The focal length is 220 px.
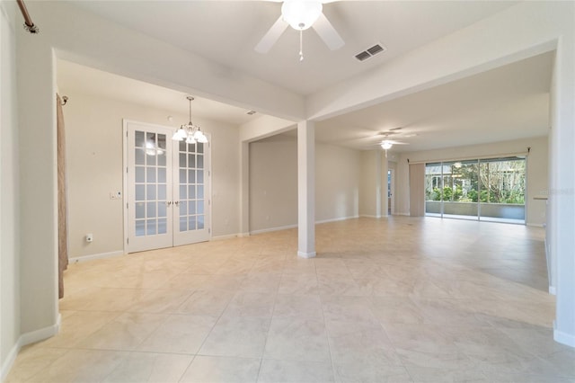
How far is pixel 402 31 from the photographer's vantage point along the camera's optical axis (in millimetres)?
2277

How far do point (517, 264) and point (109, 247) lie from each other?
7119mm

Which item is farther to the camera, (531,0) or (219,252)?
(219,252)

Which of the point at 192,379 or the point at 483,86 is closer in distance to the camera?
the point at 192,379

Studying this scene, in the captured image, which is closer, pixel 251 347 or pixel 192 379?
pixel 192 379

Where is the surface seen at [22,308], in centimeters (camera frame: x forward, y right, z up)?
(178, -215, -95)

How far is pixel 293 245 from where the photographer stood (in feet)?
16.2

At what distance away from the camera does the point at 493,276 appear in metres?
3.15

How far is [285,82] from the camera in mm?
3428

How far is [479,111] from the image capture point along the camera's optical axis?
464 centimetres

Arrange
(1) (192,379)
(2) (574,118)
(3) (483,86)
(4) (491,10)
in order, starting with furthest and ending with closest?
(3) (483,86) → (4) (491,10) → (2) (574,118) → (1) (192,379)

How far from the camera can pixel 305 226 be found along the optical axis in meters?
4.02

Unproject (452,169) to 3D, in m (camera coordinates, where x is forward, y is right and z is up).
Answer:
(9.25, 6.92, 0.92)

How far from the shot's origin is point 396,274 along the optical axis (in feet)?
10.6

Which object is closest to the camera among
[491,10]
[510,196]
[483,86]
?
[491,10]

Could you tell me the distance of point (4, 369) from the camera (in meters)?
1.48

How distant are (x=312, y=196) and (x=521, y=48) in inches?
118

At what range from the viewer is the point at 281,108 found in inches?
143

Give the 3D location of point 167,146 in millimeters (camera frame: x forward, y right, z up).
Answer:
(4816, -2621, 972)

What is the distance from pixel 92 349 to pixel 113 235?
3026 mm

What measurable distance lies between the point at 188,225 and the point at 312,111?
3.73 metres

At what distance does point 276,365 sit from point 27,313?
2.07m

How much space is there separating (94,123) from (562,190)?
622 centimetres
